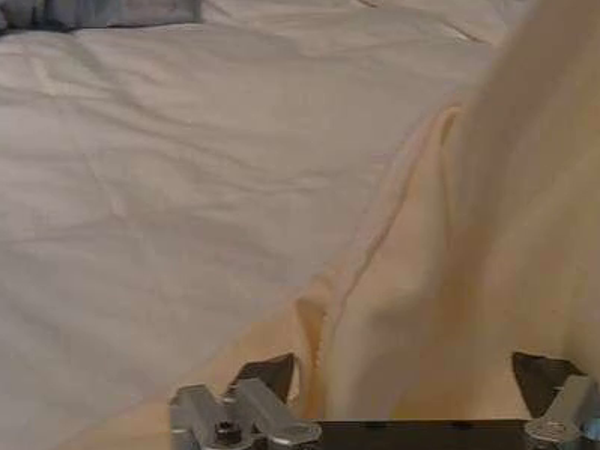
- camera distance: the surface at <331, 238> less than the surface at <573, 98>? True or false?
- False
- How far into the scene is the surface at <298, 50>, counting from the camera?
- 86.6 cm
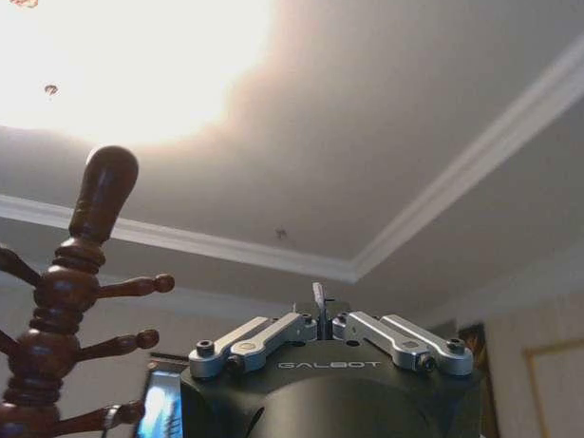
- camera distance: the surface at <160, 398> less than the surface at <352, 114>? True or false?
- False
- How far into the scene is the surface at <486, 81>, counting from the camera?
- 143.0 cm
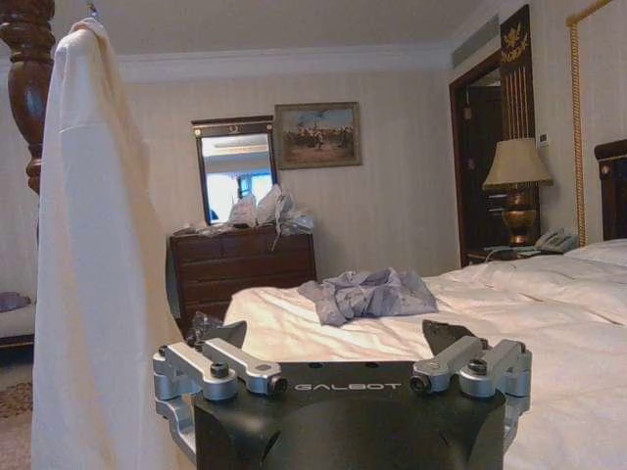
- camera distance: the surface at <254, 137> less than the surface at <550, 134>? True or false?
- False
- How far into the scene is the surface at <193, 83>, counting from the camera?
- 351.4 cm
